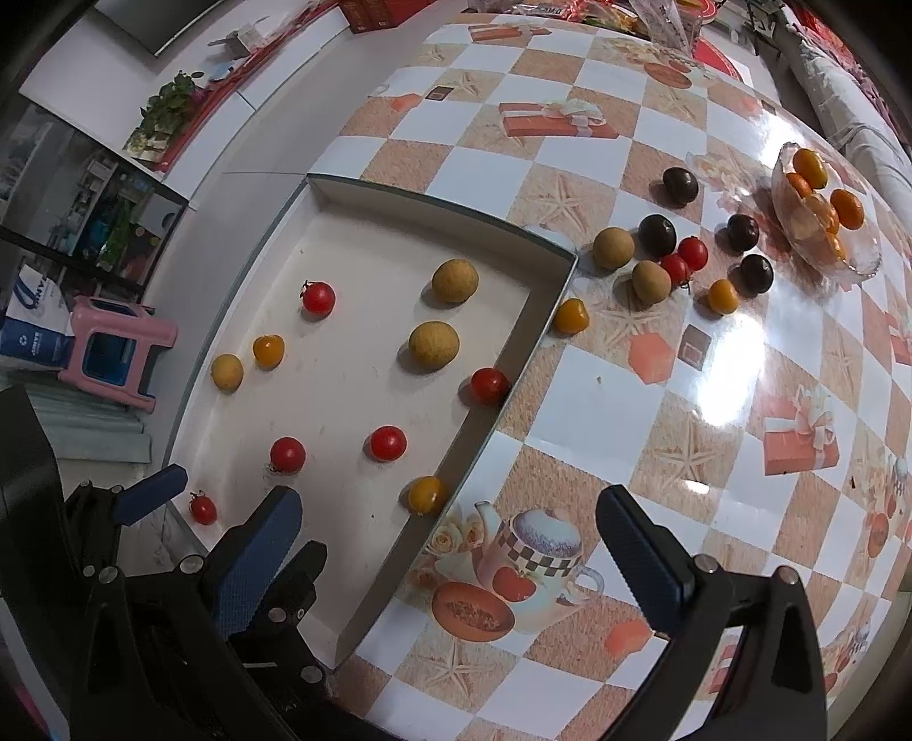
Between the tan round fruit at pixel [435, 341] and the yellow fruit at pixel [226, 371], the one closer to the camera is the tan round fruit.
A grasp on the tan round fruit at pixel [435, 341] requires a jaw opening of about 2.7 cm.
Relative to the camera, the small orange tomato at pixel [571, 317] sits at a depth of 18.4 cm.
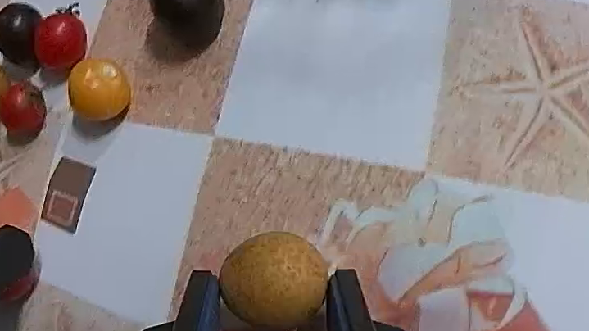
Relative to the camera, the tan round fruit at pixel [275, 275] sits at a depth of 11.3 cm.
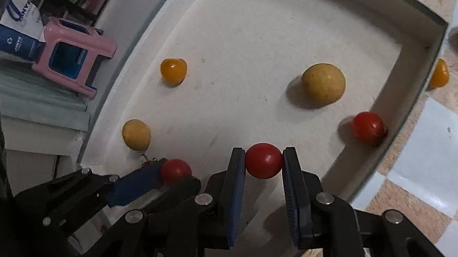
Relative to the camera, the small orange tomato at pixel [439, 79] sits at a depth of 11.7 cm.
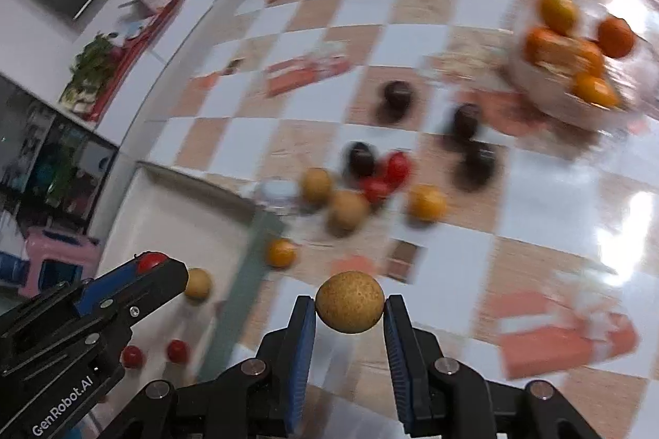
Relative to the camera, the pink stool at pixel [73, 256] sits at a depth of 102.6 cm.
